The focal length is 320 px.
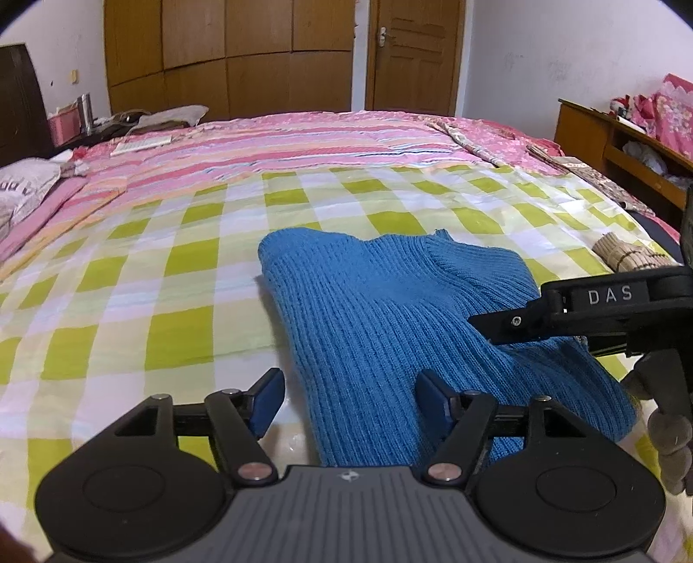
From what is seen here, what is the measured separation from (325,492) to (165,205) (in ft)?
1.58

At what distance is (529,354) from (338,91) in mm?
2216

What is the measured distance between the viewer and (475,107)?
2438 mm

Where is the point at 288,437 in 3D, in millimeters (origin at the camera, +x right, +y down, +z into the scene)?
(-34, 77, 171)

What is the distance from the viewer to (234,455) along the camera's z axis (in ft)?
0.21

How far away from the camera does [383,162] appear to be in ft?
1.81

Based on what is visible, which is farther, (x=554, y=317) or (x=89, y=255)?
(x=89, y=255)

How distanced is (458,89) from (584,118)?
1832mm

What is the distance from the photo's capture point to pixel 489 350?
16.5 cm

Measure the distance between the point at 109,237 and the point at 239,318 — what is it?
0.892ft

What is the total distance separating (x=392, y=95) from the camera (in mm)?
2391

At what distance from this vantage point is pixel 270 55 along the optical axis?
154.9 cm

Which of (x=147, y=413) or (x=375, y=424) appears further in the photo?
(x=375, y=424)

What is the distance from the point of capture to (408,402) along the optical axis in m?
0.15

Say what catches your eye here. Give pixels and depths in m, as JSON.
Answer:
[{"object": "blue sweater", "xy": [390, 329], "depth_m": 0.175}, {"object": "checked sheet", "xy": [173, 329], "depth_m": 0.224}, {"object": "wooden wardrobe", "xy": [225, 56], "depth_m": 1.466}, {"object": "pink striped cover", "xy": [303, 139], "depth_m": 0.676}]

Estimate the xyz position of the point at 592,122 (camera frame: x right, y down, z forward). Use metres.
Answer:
(1.132, -0.833, 1.010)

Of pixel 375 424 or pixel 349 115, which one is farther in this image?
pixel 349 115

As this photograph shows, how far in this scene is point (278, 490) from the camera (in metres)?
0.05
